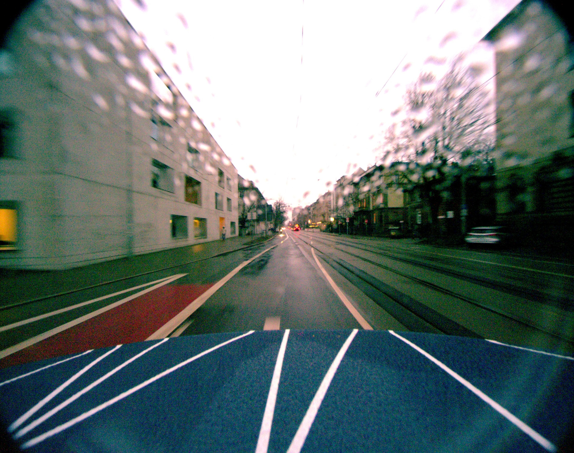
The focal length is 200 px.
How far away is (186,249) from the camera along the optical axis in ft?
54.0

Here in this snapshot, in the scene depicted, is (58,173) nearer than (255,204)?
Yes

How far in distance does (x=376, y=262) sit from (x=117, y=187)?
1362 cm

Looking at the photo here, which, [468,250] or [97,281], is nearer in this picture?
[97,281]

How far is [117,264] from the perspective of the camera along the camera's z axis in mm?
10050

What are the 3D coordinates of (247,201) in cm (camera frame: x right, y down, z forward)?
(-967, -653, 4807)

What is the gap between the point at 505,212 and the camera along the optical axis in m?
18.2

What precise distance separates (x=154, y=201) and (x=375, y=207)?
125 ft

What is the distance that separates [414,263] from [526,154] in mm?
17530

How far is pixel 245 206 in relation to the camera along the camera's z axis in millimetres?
43637

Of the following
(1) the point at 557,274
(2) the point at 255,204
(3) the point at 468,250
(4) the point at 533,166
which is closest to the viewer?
(1) the point at 557,274

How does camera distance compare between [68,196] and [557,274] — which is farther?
[68,196]

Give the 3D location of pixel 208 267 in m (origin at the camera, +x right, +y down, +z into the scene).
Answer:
(-3.73, 1.84, 9.45)

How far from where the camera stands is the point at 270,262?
401 inches

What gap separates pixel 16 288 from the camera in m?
6.16

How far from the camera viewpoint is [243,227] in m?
42.8

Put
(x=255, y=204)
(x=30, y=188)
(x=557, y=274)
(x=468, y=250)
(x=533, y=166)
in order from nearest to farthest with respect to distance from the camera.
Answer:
(x=557, y=274), (x=30, y=188), (x=468, y=250), (x=533, y=166), (x=255, y=204)

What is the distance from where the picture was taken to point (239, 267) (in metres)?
9.04

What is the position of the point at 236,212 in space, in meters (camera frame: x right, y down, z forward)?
(-9.13, -2.84, 35.37)

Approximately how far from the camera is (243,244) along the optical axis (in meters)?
21.1

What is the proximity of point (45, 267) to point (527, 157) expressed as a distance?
3103 centimetres

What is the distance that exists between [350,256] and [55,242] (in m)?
12.9

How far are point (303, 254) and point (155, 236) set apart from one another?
10014 millimetres
